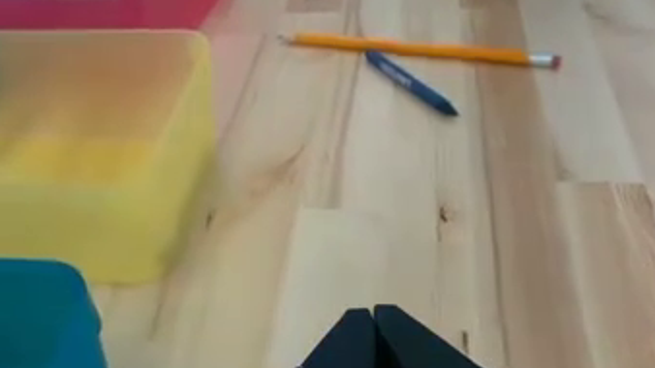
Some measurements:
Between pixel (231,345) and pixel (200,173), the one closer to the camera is pixel (231,345).
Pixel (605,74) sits 402 millimeters from the camera.
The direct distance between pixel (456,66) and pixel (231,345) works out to 246 millimeters.
